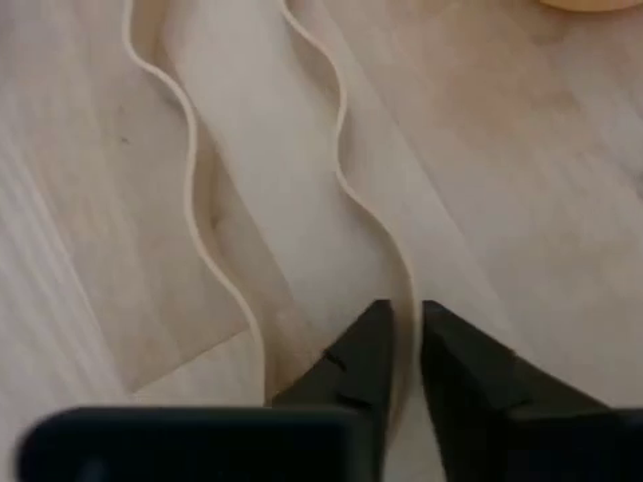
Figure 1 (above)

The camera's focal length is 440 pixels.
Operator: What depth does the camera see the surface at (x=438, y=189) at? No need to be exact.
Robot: 10 cm
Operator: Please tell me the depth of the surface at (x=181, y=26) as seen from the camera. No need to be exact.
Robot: 11 cm
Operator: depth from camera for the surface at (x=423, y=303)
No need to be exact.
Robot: 10 cm
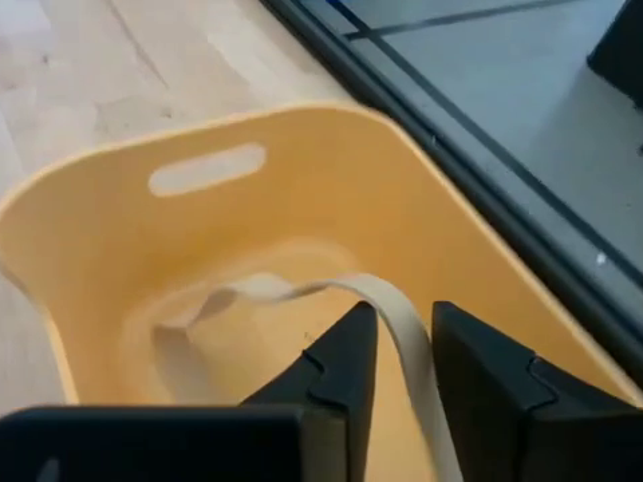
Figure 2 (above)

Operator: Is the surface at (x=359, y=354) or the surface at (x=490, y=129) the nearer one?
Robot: the surface at (x=359, y=354)
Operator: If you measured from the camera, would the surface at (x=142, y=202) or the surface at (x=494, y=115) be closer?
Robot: the surface at (x=142, y=202)
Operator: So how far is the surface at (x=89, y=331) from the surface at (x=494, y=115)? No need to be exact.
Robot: 190 cm
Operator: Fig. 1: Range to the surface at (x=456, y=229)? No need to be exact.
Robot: 10 cm
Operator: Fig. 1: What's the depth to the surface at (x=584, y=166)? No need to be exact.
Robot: 10 cm
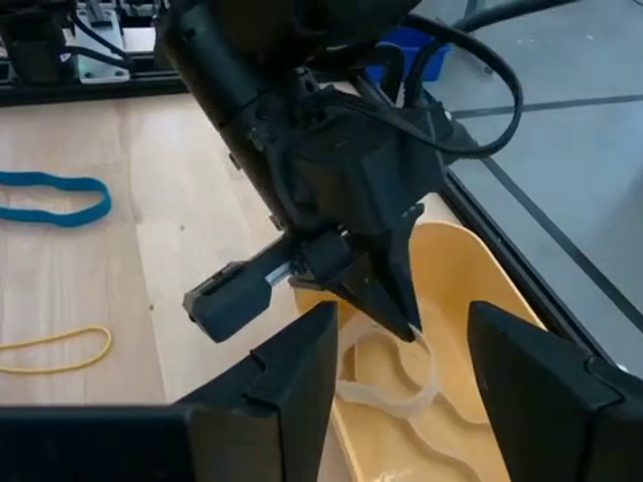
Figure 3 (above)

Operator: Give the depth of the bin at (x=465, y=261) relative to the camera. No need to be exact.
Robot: 32 cm
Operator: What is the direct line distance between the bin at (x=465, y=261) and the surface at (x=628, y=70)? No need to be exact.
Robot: 359 cm
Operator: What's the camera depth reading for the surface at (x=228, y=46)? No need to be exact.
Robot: 20 cm
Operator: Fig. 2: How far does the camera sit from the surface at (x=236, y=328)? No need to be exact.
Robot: 20 cm
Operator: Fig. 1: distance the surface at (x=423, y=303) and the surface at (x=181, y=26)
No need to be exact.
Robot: 9 cm
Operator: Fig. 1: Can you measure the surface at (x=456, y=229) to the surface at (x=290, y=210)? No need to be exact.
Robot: 4 cm
